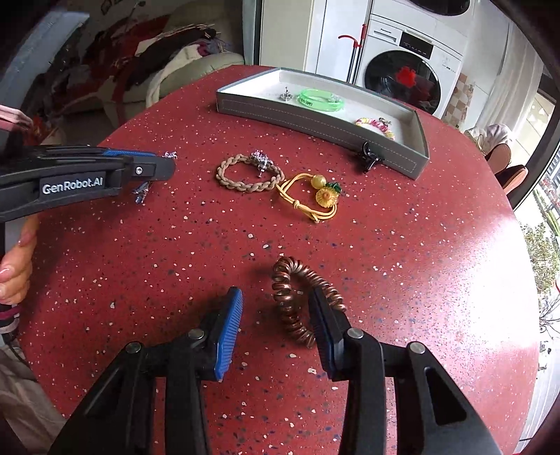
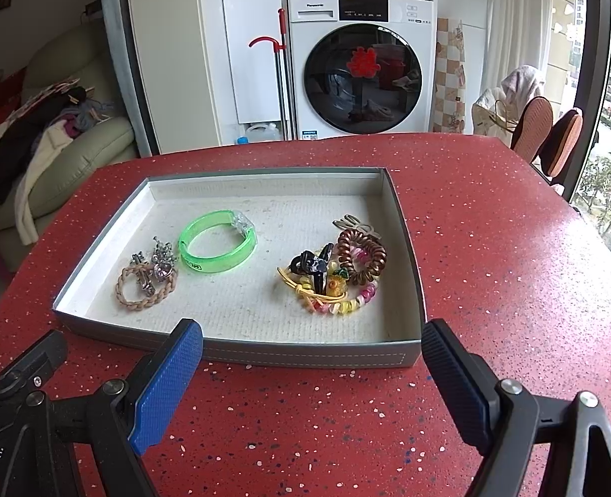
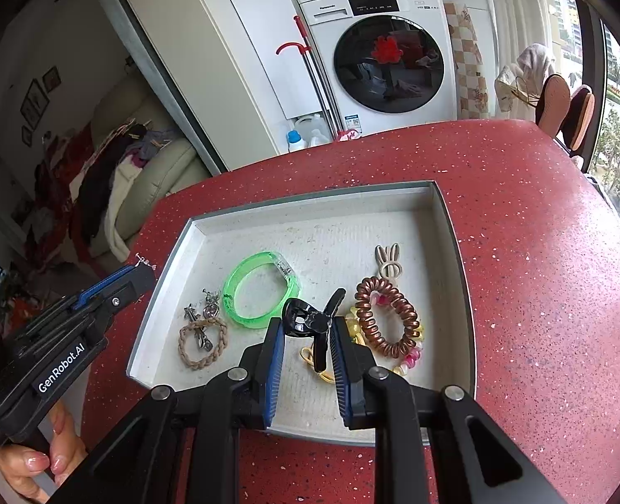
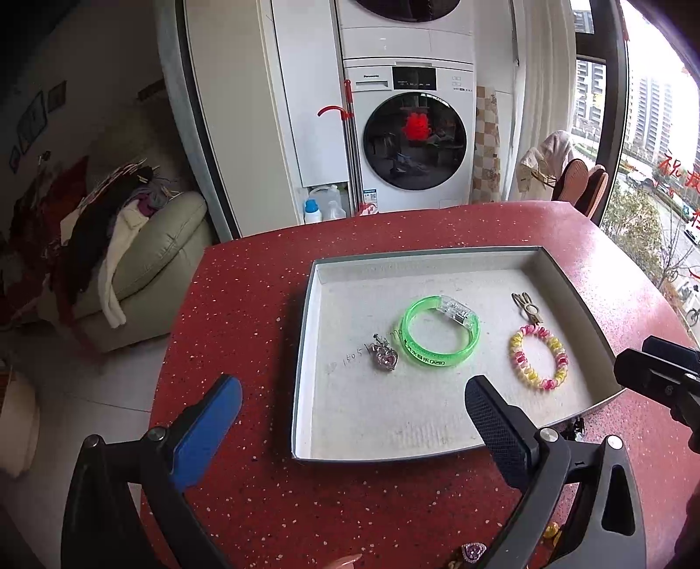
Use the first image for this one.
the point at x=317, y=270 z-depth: 0.15 m
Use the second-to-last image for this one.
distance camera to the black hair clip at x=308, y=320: 0.11 m
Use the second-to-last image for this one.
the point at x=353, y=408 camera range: 0.06 m
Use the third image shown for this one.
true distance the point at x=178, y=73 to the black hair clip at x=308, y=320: 1.04 m
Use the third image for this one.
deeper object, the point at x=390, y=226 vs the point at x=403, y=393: the point at x=390, y=226
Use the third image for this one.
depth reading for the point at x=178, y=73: 0.69 m
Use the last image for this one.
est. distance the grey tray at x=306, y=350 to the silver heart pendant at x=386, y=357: 0.07 m
